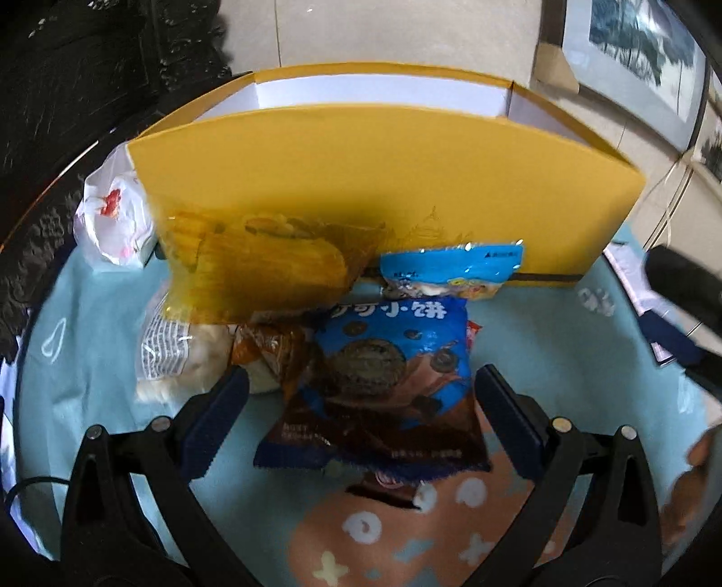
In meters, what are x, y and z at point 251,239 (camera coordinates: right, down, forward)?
(-0.049, -0.022, 0.118)

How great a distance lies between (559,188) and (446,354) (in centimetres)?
11.1

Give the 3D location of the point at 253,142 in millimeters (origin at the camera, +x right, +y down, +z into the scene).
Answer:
(-49, -68, 109)

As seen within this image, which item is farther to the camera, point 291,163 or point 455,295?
point 455,295

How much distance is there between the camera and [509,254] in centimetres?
12.1

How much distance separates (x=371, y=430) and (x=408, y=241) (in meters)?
0.105

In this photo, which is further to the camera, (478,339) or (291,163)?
(478,339)

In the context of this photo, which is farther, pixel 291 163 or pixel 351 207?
pixel 351 207

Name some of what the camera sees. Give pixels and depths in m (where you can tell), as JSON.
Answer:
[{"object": "teal tablecloth", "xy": [90, 325]}, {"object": "yellow-wrapped snack", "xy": [257, 271], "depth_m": 0.116}, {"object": "yellow box", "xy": [384, 181], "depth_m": 0.126}, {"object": "clear-wrapped bun", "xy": [176, 357]}, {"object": "white plastic bag", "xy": [113, 221]}, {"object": "blue cookie packet", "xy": [384, 384], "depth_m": 0.104}]

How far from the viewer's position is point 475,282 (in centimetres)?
13.5

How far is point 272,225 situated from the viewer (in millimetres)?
131

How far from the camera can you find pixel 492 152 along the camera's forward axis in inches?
4.24

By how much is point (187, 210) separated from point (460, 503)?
22.5cm

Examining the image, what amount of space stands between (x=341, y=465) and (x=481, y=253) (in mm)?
126

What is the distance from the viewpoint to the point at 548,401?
0.135m

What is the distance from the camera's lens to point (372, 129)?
105mm

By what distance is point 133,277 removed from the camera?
0.663 feet

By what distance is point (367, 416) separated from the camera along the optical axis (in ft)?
0.316
